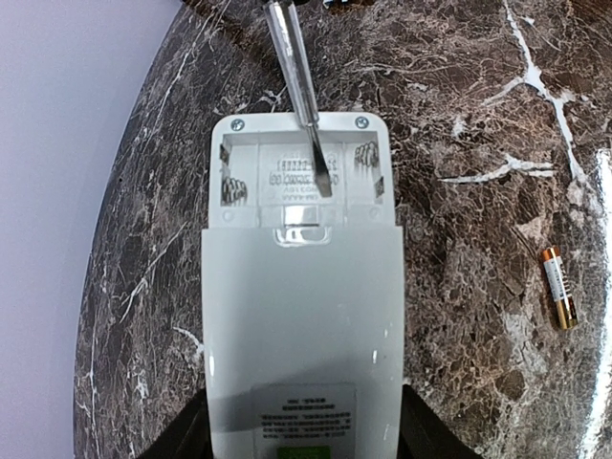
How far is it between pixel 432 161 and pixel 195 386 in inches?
10.31

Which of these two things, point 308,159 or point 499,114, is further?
point 499,114

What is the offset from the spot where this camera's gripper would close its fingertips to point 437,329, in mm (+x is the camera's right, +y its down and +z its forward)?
(75, 1, 74)

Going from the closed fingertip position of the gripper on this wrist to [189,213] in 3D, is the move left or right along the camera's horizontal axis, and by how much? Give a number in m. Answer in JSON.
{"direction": "left", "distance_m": 0.113}

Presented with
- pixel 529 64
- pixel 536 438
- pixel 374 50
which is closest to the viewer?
pixel 536 438

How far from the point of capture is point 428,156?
195mm

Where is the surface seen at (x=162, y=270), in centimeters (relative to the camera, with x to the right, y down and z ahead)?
(-14.5, 4.2, 32.7)

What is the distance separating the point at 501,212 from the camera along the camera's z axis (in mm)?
160

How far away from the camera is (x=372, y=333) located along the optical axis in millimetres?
80

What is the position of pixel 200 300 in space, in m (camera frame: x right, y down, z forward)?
(-0.088, 0.063, 0.281)

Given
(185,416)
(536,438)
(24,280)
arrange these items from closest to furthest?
1. (185,416)
2. (536,438)
3. (24,280)

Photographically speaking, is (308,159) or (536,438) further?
(536,438)

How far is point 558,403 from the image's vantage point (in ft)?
0.377

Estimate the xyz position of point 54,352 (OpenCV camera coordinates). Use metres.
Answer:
(-0.425, 0.212, 0.434)

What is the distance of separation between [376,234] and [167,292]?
282mm

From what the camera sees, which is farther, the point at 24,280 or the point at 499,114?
the point at 24,280

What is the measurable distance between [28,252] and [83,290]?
4.61 inches

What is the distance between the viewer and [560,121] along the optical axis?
147 mm

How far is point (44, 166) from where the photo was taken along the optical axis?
430mm

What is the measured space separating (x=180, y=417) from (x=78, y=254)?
0.541 m

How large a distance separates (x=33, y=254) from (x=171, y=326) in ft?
1.115

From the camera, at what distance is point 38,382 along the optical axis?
40.2cm

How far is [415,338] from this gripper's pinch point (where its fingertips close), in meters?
0.102

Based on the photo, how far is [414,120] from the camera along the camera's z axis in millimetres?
206

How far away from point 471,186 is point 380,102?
9.5 centimetres

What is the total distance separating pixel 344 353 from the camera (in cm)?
8.0

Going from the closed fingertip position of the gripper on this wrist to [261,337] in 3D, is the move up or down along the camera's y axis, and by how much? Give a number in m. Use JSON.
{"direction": "up", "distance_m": 0.027}
